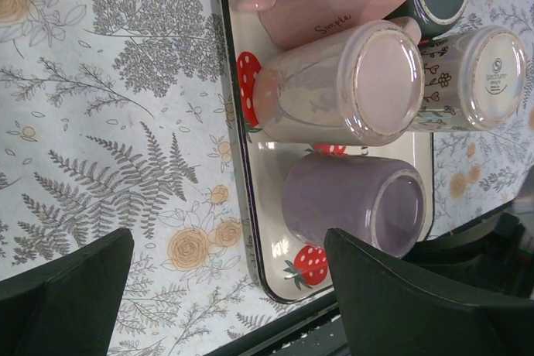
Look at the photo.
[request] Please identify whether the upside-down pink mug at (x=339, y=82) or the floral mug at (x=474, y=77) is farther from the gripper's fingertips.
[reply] The floral mug
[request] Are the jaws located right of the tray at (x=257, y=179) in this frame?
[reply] No
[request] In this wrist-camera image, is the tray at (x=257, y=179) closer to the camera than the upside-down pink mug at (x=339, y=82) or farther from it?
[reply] Farther
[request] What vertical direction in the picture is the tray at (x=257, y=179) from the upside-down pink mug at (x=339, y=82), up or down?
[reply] Down
